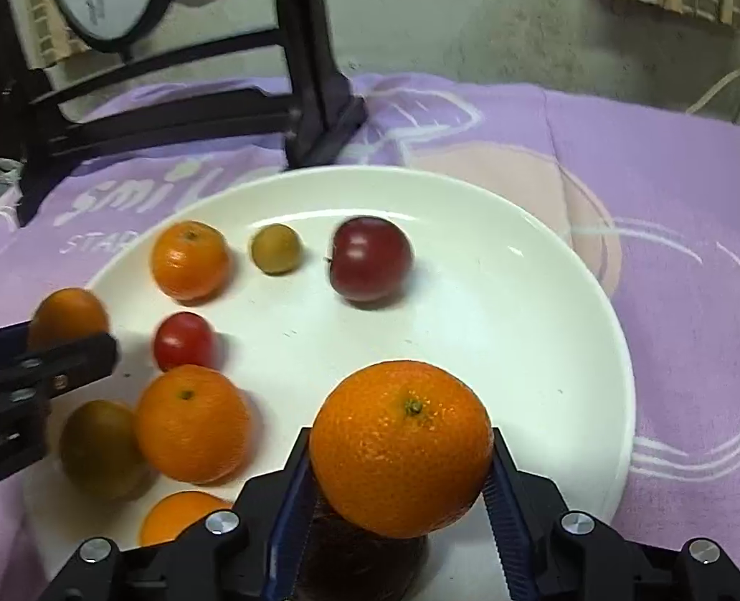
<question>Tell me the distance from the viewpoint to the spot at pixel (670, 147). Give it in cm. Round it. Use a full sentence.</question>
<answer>The distance from the camera to the spot at pixel (670, 147) is 27 centimeters.</answer>
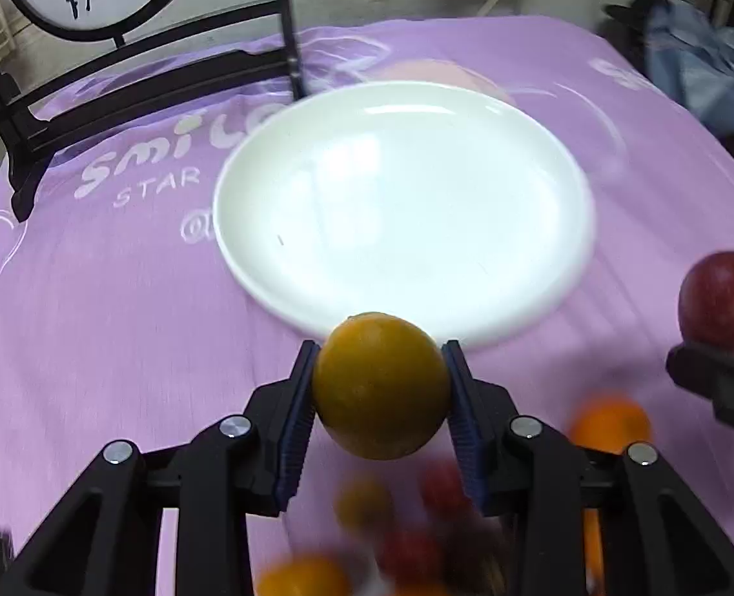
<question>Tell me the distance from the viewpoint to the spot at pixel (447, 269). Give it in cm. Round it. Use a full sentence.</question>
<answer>The distance from the camera to the spot at pixel (447, 269) is 24 centimeters.</answer>
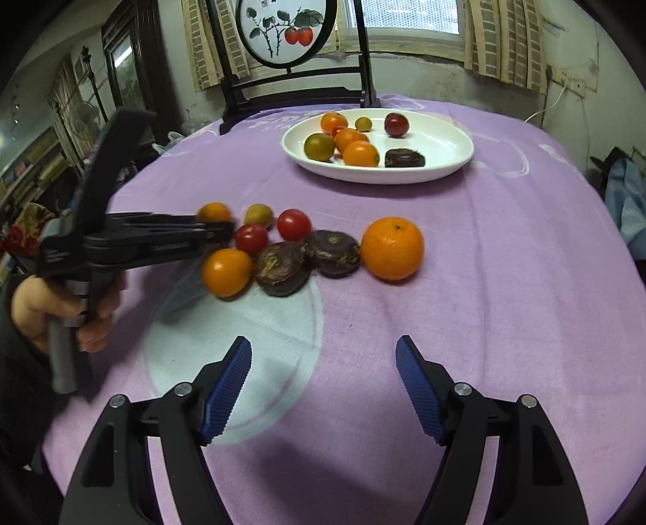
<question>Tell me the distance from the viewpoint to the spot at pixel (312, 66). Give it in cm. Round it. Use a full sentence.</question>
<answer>The distance from the camera to the spot at pixel (312, 66) is 84 centimeters.</answer>
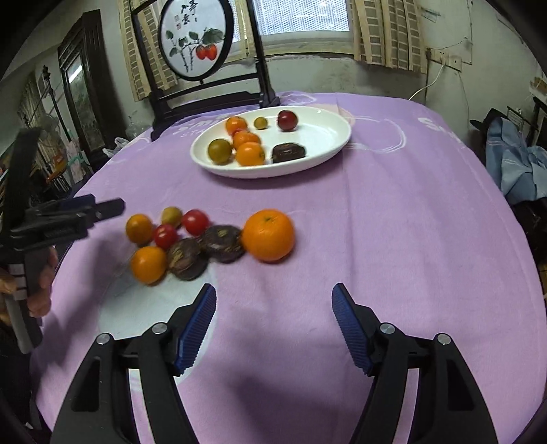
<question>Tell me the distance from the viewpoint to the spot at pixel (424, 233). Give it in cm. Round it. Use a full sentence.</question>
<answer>The distance from the camera to the spot at pixel (424, 233) is 17 centimeters.</answer>
